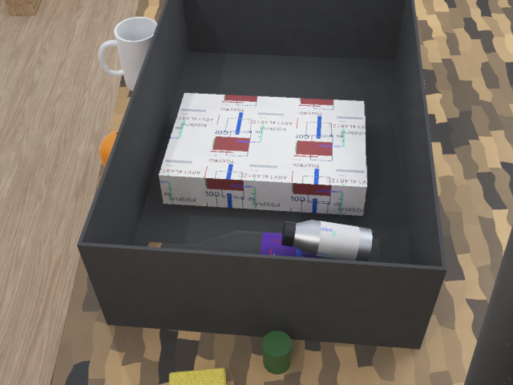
the depth at the box at [267, 154]? [inches] Roughly is fine.
37 inches
distance the spot at pixel [195, 118] and the spot at pixel [365, 41]
[inches] Roughly is fine.
15 inches
Checking: how far is the bottle at [329, 240] from the box at [267, 154]? [inches] Roughly is fine.
9 inches
